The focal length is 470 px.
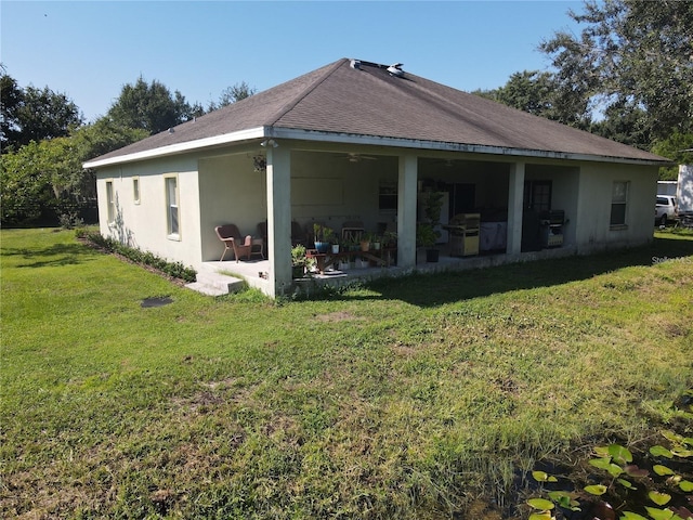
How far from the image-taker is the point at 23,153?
44.9 feet

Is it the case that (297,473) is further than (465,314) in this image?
No

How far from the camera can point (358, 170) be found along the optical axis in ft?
40.6

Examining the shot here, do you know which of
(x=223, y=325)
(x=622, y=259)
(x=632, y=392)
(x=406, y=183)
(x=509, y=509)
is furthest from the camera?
(x=622, y=259)

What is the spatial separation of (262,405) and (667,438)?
11.3ft

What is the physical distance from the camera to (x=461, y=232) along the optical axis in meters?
10.6

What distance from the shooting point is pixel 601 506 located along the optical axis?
3.13 meters

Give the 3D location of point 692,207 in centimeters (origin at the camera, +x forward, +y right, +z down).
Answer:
(2264, 1674, -254)

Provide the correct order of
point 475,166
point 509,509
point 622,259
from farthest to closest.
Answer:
point 475,166 > point 622,259 > point 509,509

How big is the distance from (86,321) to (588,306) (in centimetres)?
771

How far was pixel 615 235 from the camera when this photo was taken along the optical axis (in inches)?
545

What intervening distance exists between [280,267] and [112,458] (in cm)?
451

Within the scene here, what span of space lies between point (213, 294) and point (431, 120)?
580cm

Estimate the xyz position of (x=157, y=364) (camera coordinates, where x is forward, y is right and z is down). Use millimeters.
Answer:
(4961, -2004, 1108)

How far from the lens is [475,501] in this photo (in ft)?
10.3

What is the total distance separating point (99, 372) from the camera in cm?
479

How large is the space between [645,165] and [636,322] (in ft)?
31.0

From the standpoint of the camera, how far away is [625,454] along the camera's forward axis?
3545 mm

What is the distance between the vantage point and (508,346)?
5691 millimetres

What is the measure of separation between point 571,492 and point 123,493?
298 cm

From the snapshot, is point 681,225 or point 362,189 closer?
point 362,189

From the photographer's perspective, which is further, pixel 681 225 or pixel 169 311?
pixel 681 225

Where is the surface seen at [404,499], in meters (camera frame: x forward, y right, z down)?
(3.03, 0.37, 1.55)
